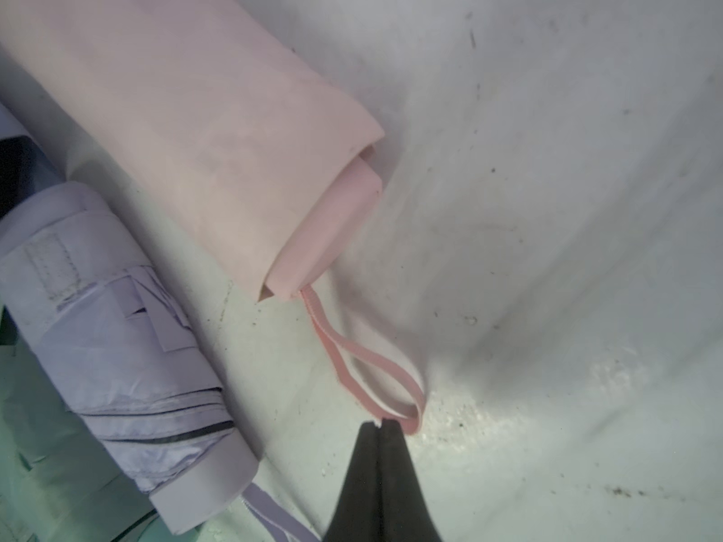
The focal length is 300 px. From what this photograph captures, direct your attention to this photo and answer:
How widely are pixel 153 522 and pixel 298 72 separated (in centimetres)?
21.3

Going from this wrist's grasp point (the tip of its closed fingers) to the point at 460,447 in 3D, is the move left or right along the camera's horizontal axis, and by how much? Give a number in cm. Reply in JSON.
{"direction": "right", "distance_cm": 3.2}

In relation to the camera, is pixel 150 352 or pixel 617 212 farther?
pixel 150 352

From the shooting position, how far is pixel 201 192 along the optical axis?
0.095m

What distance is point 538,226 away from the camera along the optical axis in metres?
0.091

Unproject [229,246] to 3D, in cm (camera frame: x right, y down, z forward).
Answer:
(-4.1, -0.7, 9.7)

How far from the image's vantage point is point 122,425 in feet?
0.470

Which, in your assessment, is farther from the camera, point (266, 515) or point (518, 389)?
point (266, 515)

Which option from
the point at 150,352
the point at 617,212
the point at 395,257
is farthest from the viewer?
the point at 150,352

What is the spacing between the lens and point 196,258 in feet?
0.502

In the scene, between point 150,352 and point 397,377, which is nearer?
point 397,377

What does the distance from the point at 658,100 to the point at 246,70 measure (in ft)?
0.378

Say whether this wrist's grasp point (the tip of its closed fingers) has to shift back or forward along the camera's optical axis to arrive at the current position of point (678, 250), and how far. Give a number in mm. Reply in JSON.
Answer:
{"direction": "back", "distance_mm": 17}

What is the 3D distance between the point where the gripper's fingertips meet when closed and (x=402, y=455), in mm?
19

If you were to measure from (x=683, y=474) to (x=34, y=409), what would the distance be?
285mm

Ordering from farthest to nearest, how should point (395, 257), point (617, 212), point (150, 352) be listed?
point (150, 352)
point (395, 257)
point (617, 212)

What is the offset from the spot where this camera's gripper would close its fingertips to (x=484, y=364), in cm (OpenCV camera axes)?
(3.8, -1.9, 1.0)

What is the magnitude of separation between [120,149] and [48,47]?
3.9 centimetres

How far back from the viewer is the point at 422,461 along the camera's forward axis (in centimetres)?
12.2

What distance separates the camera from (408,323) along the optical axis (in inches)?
4.50

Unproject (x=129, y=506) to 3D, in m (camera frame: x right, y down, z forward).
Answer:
(-0.120, 0.114, 0.166)

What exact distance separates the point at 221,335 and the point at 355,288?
79 millimetres

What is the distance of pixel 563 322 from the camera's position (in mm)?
93

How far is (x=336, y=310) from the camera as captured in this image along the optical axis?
126 mm

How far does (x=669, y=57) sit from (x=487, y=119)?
45 mm

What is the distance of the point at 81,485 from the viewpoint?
0.537ft

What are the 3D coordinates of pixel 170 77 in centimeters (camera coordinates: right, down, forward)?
(-5.9, -5.6, 9.6)
